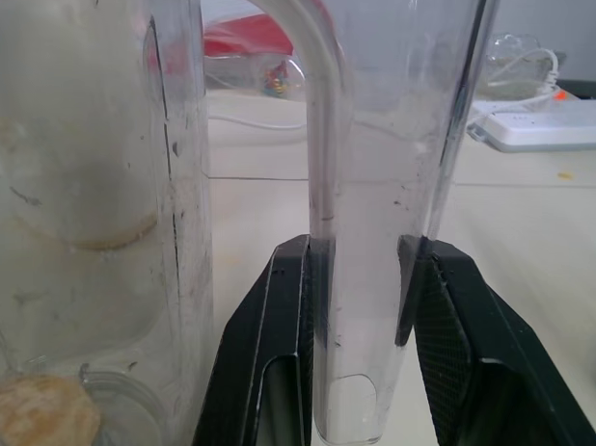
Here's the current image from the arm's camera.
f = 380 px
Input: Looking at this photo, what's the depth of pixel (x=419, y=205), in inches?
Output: Looks like 2.8 inches.
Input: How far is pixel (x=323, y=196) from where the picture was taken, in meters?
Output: It's 0.072 meters away.
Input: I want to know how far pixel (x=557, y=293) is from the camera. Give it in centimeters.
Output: Depth: 21.8 centimeters.
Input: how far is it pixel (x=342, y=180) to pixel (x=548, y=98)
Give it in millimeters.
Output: Just about 501 millimeters.
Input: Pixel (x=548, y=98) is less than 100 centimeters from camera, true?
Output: yep
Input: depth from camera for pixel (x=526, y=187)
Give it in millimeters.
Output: Pixel (x=526, y=187) sits about 316 millimeters away.
